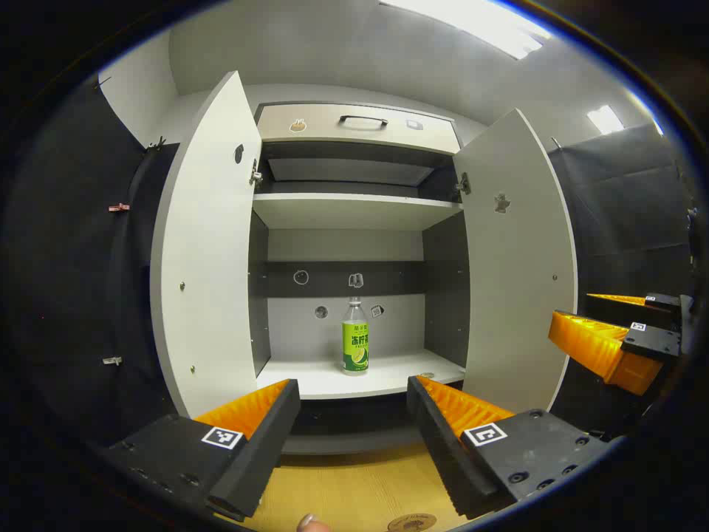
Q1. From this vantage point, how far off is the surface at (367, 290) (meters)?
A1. Maybe 0.716 meters.

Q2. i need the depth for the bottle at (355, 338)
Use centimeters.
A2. 51.9 centimeters.

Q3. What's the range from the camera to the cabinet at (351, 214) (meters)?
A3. 0.587 meters from the camera.

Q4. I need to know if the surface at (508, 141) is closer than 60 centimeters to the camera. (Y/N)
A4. Y.

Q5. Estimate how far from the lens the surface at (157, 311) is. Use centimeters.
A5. 15.0 centimeters from the camera.

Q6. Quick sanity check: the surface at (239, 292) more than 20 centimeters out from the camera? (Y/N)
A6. Y.

